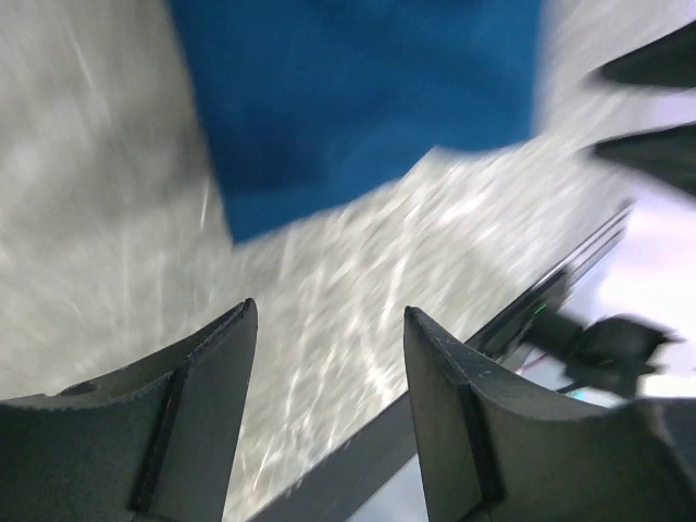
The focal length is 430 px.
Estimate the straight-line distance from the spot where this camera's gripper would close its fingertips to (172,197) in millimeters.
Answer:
96

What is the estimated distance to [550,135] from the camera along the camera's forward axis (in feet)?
1.326

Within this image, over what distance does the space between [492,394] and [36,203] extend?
0.559ft

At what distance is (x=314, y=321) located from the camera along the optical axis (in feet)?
0.944

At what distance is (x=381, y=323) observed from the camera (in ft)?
1.118

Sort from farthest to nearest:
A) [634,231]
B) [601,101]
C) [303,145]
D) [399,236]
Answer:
[634,231] → [601,101] → [399,236] → [303,145]

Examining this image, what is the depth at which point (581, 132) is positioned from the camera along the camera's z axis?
1.461 ft

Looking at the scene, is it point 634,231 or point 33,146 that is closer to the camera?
point 33,146

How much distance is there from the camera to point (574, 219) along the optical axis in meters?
0.537

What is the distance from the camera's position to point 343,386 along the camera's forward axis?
0.342 meters

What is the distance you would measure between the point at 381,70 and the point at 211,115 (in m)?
0.089

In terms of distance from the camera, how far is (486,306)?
0.463m

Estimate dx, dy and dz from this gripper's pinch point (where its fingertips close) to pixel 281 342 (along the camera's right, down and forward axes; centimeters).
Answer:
(-3.6, 3.3, 12.4)

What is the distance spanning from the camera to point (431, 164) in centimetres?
30.2

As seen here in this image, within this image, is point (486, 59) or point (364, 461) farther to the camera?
point (364, 461)

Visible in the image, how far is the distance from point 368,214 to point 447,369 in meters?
0.198

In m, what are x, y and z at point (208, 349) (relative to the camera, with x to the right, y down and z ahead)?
(-0.033, 0.020, 0.100)

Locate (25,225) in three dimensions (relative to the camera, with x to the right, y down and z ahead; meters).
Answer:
(-0.121, -0.014, 0.158)

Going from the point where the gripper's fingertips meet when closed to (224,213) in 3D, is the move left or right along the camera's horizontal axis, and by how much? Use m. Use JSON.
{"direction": "left", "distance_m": 0.054}

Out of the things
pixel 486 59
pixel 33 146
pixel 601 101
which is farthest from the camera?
pixel 601 101

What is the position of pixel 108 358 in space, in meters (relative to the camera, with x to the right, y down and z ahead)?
(-0.113, 0.045, 0.201)

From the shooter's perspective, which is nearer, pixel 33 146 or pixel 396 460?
pixel 33 146

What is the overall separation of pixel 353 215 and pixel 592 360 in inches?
13.72

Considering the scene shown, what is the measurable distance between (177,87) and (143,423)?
14.9cm

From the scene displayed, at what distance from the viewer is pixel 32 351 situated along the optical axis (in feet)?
0.581

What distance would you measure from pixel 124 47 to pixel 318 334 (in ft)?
0.654

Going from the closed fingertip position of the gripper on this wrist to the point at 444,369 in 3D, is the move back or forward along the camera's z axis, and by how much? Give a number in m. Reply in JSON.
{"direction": "back", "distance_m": 0.059}
